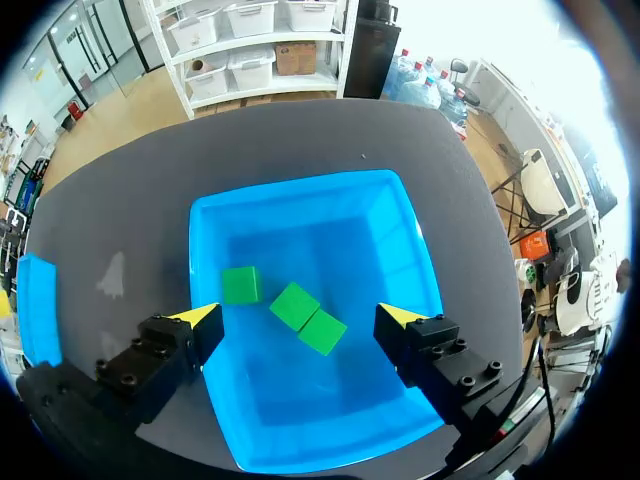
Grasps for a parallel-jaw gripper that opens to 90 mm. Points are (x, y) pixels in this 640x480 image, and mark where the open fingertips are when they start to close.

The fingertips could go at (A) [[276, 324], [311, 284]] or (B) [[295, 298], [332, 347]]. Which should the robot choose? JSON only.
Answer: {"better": "A", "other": "finger_hits_object"}

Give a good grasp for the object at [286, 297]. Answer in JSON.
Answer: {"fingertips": [[288, 338], [327, 296]]}

